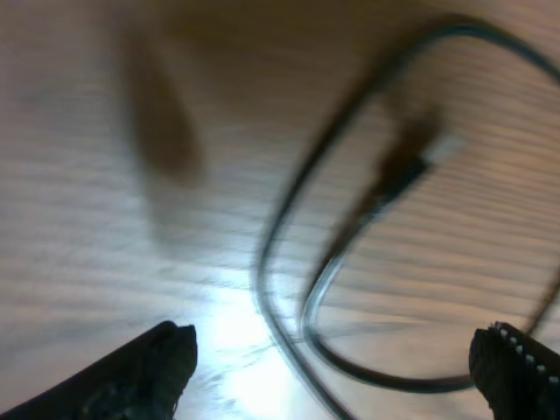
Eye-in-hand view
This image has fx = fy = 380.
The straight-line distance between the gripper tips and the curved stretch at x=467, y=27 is 11.9 centimetres.
